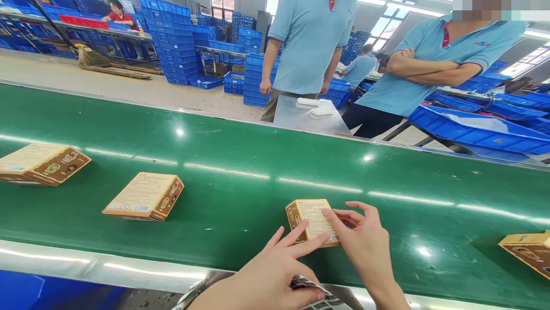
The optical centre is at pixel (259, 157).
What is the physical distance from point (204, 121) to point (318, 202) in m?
0.558

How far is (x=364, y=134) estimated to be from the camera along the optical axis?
1190mm

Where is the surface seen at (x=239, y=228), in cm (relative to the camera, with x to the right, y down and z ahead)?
(-4.1, 19.7, 28.7)

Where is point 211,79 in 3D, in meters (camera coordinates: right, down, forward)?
(-0.996, -2.176, 2.865)

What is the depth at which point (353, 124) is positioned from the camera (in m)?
1.184

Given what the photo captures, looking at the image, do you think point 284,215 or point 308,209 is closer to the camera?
point 308,209

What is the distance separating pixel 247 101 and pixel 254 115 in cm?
44.7

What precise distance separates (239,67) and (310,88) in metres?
2.776

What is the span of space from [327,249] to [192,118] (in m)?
0.695

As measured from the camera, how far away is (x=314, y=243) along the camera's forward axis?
218 millimetres

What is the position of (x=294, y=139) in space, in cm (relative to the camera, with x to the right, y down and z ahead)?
(14.7, -10.0, 57.9)

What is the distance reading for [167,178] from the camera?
0.285 m

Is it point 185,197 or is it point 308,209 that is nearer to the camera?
point 308,209

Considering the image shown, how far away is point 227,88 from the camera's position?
8.778 feet

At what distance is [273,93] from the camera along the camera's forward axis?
112.6cm

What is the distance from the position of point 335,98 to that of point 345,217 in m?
2.500

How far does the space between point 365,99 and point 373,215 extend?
3.865 feet

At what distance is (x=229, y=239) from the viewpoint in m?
0.267

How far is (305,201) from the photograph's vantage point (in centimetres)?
28.7

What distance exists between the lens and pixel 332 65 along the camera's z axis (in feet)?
3.313
